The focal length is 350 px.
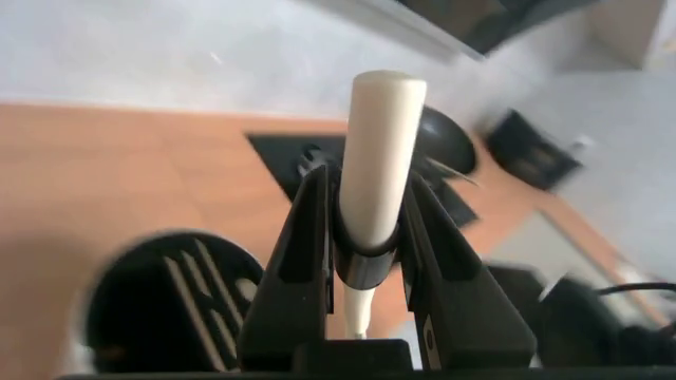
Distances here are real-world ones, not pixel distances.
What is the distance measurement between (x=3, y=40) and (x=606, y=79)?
2.116m

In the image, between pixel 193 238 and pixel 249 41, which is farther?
pixel 249 41

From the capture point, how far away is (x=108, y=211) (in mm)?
491

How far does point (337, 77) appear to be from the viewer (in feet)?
2.972

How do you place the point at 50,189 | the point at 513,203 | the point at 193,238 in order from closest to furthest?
the point at 193,238 < the point at 50,189 < the point at 513,203

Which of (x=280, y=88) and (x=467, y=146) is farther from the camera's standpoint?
(x=467, y=146)

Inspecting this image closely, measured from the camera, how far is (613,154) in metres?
1.653

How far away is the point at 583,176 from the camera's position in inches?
68.39

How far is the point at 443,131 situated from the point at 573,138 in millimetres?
1058

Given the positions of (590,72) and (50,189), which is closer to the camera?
(50,189)

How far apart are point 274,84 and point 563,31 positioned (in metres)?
1.288

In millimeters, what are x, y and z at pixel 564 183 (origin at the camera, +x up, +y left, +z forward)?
(58, -1172, 1782)

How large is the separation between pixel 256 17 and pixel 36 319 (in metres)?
0.567

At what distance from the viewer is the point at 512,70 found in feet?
4.665

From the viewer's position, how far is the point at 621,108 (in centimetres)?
160.9

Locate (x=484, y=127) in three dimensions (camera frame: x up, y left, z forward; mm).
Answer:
(347, -750, 1779)

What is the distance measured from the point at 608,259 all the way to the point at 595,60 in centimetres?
94.7

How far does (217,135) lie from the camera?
72.2 cm

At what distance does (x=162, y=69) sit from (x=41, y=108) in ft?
0.645

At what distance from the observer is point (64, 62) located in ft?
1.758

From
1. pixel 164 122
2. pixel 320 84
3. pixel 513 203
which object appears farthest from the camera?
pixel 513 203

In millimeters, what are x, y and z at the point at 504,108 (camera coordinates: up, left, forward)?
(434, -833, 1734)

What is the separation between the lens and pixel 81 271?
42.0cm
